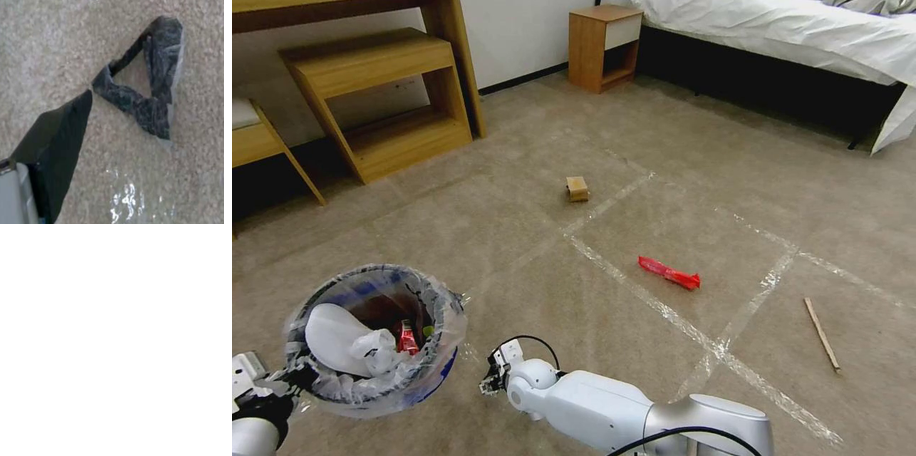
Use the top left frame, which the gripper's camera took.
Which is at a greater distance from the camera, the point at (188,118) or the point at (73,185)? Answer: The point at (73,185) sits farther back.
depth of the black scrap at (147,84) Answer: That's 5.8 in.
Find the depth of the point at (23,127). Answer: Somewhere near 7.0 in.
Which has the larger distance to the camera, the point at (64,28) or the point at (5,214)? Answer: The point at (64,28).
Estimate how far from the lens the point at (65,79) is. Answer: 6.7 in from the camera.
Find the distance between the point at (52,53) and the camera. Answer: Its depth is about 6.9 in.
